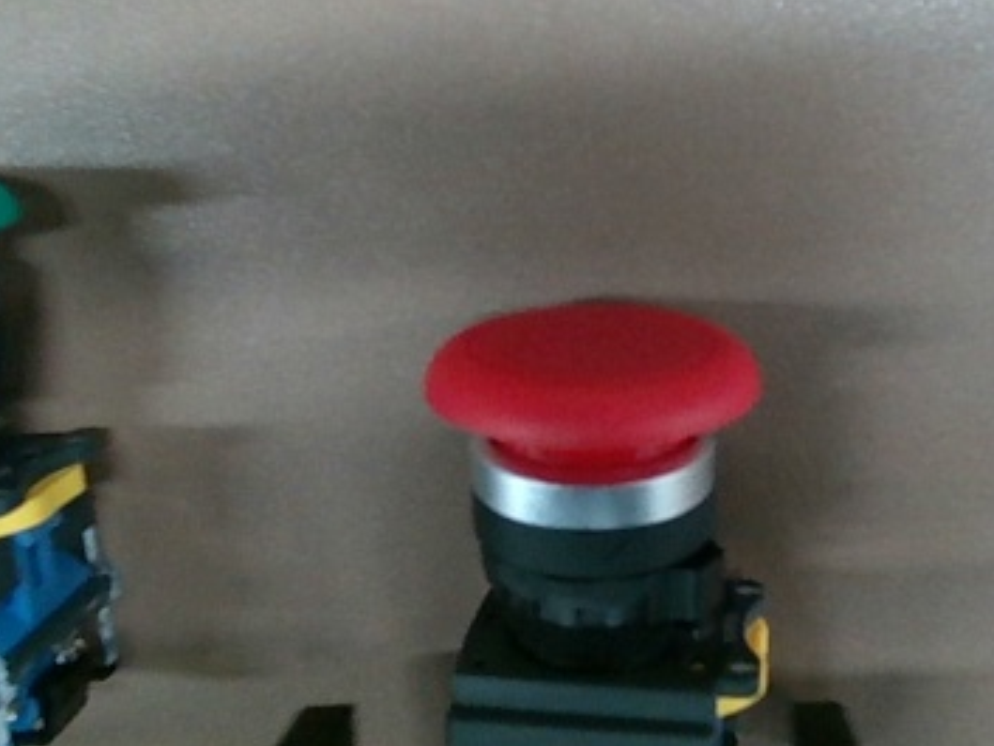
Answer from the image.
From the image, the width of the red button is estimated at 1.5 inches.
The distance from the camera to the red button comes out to 4.8 inches.
